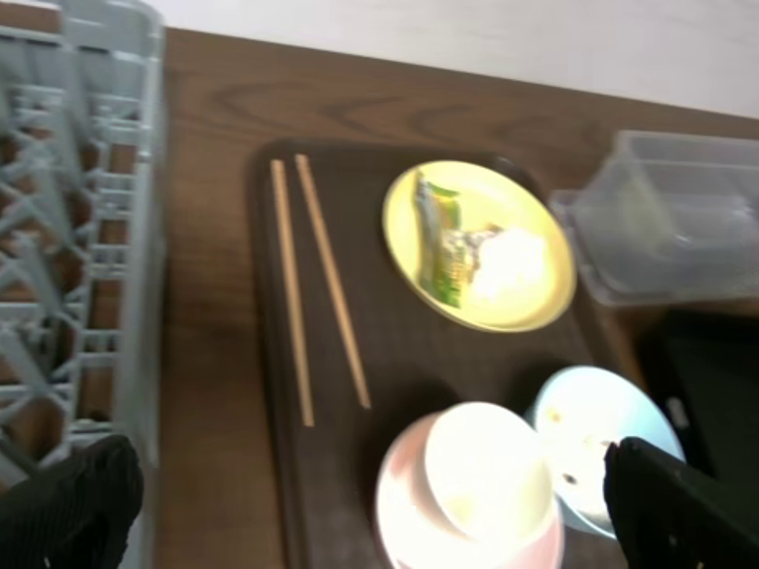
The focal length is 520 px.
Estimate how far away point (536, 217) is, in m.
0.502
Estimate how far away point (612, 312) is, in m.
0.491
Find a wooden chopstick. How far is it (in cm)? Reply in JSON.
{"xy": [331, 274], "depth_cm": 41.6}
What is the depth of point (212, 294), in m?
0.381
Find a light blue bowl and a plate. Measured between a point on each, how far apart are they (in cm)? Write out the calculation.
Light blue bowl: pixel (584, 389), depth: about 40.4 cm
Plate: pixel (500, 204), depth: about 51.0 cm
Difference across the image: about 16.7 cm
Depth difference = 51.0 - 40.4 = 10.6 cm
Total distance = sqrt(difference across the image^2 + depth difference^2) = sqrt(16.7^2 + 10.6^2) = 19.8 cm
